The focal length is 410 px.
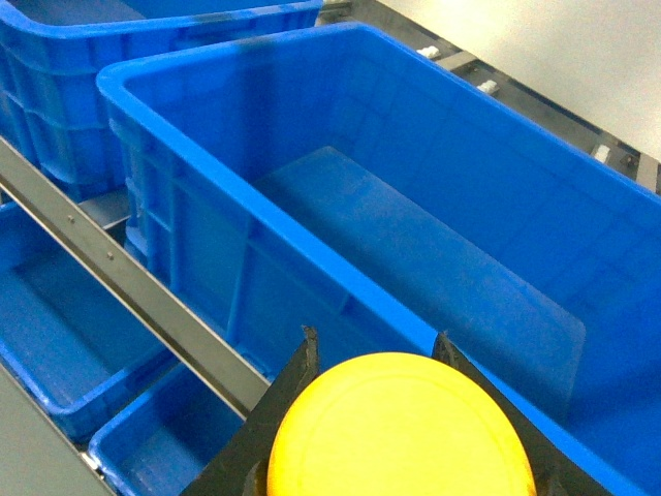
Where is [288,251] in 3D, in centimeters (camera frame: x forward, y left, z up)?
(22.1, 2.6, 0.2)

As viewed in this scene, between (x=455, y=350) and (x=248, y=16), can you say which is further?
(x=248, y=16)

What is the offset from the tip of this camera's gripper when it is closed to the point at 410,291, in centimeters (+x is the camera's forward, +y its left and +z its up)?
(34.4, -7.0, -1.6)

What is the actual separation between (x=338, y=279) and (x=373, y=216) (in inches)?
12.10

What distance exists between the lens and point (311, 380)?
0.253ft

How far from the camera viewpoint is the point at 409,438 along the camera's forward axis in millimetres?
63

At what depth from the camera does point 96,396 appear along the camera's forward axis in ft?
2.08

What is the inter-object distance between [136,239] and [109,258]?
4.7cm

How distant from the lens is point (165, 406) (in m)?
0.71

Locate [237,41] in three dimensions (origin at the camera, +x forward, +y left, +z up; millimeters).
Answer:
(338, 82, 177)

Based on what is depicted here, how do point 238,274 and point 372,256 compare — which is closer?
point 238,274

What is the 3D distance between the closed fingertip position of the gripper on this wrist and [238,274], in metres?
0.17

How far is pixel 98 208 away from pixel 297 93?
0.23 metres

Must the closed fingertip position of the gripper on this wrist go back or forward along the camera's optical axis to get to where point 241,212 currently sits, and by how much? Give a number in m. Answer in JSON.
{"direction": "forward", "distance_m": 0.129}

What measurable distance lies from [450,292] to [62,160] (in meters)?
0.40

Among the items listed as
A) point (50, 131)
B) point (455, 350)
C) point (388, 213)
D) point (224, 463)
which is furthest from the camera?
point (388, 213)

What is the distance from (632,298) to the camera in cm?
41.9

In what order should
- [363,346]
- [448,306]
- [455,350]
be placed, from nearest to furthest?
[455,350]
[363,346]
[448,306]

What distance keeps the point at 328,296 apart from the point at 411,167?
334mm

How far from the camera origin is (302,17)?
17.80 inches

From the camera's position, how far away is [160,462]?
0.72m

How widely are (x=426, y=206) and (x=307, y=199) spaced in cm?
15.4

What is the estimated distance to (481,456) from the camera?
0.200 ft

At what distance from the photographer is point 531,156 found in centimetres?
42.2

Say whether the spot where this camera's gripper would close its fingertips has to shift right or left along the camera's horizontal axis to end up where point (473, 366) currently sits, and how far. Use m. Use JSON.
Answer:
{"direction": "right", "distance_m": 0.018}

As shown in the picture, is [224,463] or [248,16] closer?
[224,463]

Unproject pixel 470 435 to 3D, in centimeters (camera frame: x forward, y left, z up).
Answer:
(6.3, -2.0, -2.8)
